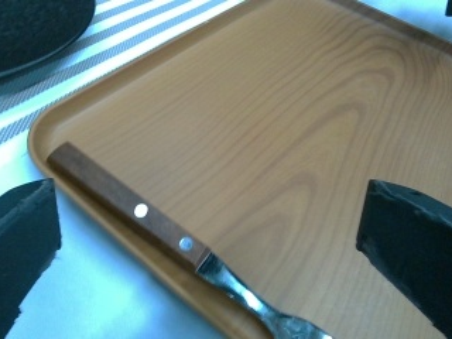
The distance from the camera to the brown wooden handle near (69, 161) is 0.16m.
Based on the photo, the length of the brown wooden handle near (69, 161) is estimated at 0.10m.
